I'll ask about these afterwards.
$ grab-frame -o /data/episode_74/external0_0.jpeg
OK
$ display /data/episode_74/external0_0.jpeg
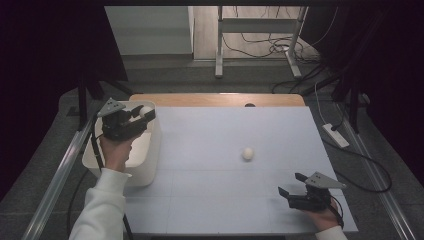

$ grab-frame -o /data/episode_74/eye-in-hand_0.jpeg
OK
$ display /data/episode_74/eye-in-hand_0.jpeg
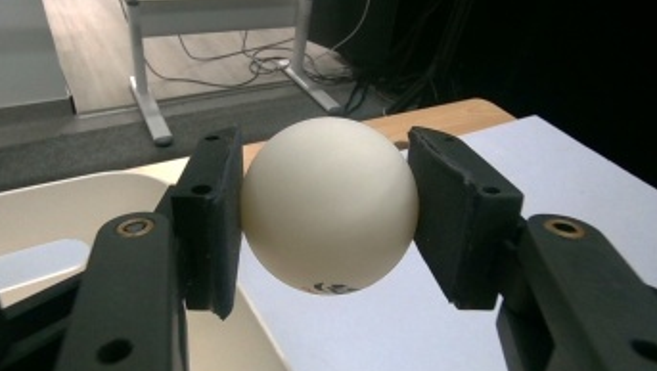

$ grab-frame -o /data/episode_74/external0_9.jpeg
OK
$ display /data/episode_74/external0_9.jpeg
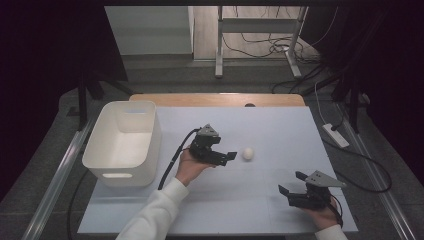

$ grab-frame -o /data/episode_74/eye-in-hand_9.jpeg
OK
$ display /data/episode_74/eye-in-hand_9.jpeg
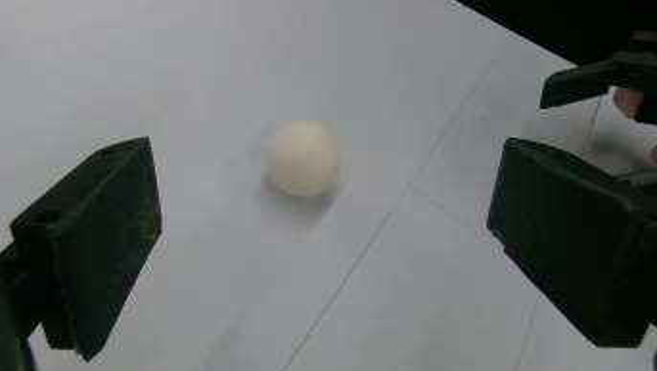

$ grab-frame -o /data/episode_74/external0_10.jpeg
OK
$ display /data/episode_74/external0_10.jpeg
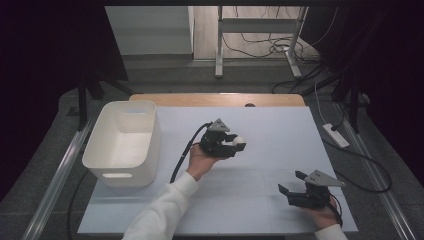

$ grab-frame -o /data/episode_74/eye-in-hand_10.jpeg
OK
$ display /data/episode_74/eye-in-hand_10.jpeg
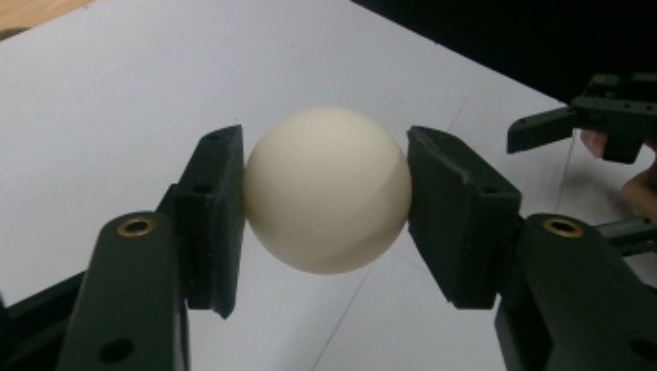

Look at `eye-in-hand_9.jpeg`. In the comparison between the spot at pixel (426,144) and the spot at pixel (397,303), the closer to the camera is the spot at pixel (397,303).
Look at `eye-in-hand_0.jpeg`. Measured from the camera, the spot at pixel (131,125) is 164.7 centimeters away.
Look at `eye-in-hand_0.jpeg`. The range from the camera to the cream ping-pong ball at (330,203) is 9.8 centimeters.
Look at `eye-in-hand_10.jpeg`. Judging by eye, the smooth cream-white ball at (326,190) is 10.0 centimeters from the camera.
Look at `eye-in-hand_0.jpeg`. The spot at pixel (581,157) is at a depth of 61.1 centimeters.
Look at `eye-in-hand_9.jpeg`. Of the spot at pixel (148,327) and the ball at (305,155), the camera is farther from the ball at (305,155).
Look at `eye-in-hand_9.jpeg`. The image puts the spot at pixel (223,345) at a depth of 17.2 centimeters.
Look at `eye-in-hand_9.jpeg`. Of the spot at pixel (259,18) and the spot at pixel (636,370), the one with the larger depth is the spot at pixel (259,18).
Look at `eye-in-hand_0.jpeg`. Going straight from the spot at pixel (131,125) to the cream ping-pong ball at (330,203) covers 176.5 centimeters.
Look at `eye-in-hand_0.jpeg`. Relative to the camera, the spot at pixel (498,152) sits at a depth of 58.6 centimeters.
